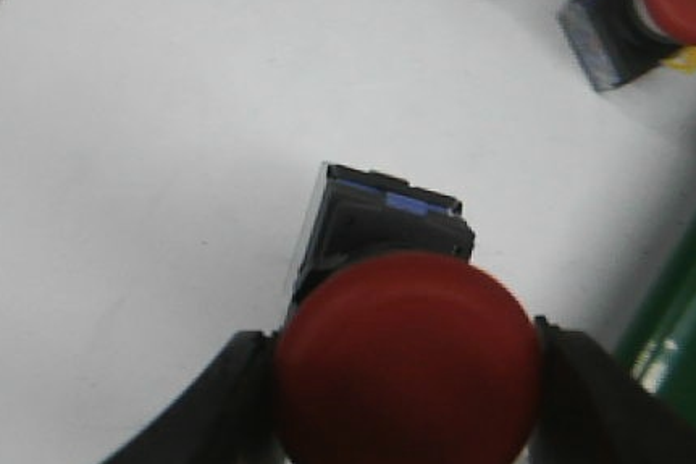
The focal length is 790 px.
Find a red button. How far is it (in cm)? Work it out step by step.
Pixel: (407, 359)
Edges: (278, 383), (538, 383)
Span in the image = 538 - 278 = 260 px
Real span ≈ 3.7 cm
Distance = focal length × real span / span in the image = 790 × 3.7 / 260 = 11.2 cm
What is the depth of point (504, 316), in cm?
11.3
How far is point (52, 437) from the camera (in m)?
0.28
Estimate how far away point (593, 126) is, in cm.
29.8
